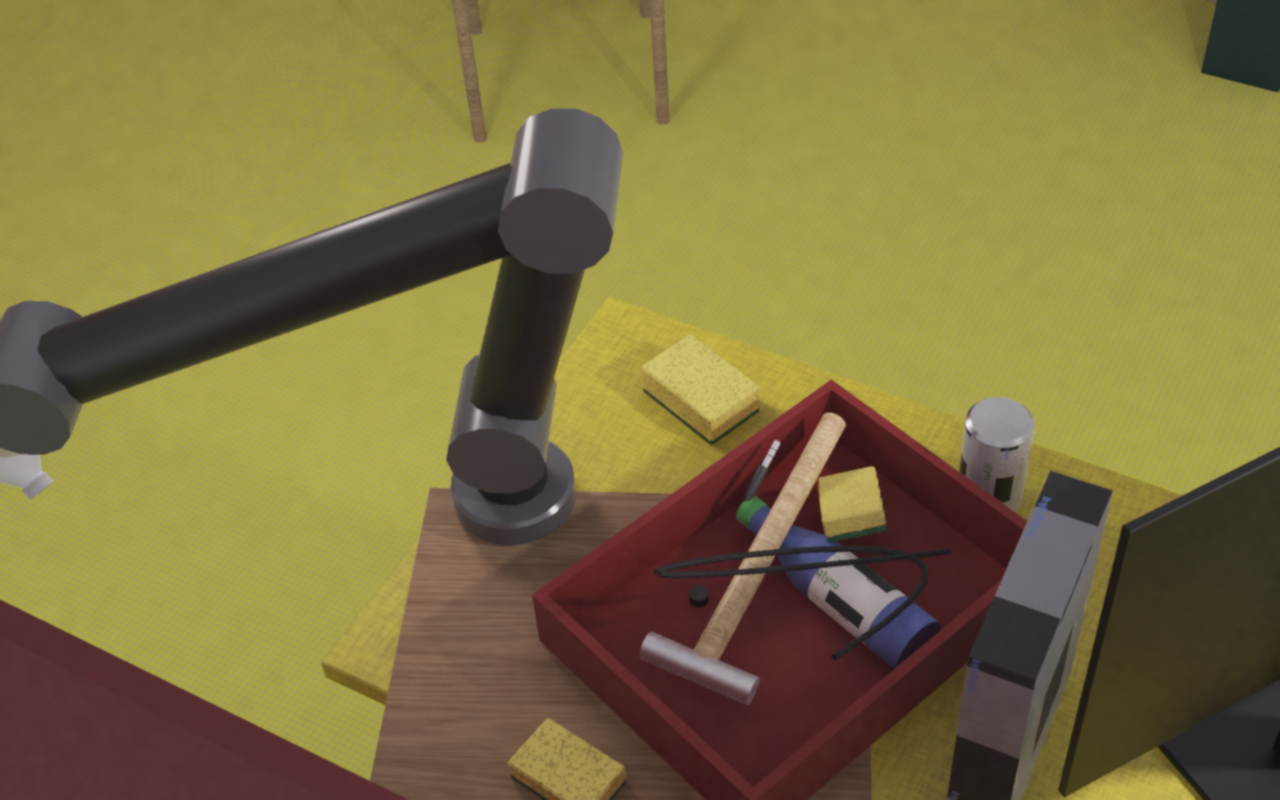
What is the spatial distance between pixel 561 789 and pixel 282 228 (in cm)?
209.3

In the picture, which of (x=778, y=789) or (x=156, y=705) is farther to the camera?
(x=778, y=789)

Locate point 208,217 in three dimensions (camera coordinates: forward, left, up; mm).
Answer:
(3443, 860, 364)

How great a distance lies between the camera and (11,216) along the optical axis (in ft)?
11.409

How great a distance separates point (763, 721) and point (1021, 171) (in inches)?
80.97

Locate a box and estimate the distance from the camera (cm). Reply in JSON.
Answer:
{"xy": [1028, 643], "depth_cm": 132.4}

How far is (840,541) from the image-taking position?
173.7cm

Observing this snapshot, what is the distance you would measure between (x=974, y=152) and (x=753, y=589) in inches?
79.50

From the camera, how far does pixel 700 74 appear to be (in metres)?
3.675

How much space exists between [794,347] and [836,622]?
4.845 feet

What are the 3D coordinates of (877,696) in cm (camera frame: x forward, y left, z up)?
(152.7, -21.0, -26.2)

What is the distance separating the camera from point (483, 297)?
3.243 m

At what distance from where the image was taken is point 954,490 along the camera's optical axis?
5.581 ft

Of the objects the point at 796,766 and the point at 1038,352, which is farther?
the point at 1038,352

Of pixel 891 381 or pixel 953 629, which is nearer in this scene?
pixel 953 629

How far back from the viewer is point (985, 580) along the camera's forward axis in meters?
1.694

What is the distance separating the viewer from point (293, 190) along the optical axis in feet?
11.436

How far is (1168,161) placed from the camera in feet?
11.163
